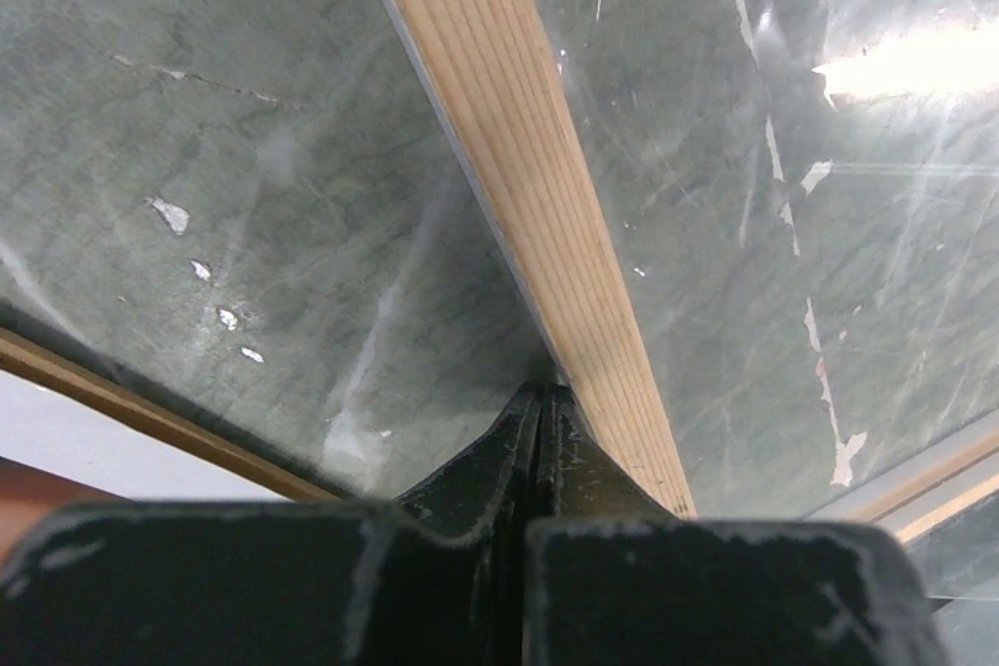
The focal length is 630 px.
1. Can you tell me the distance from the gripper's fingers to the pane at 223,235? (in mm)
76
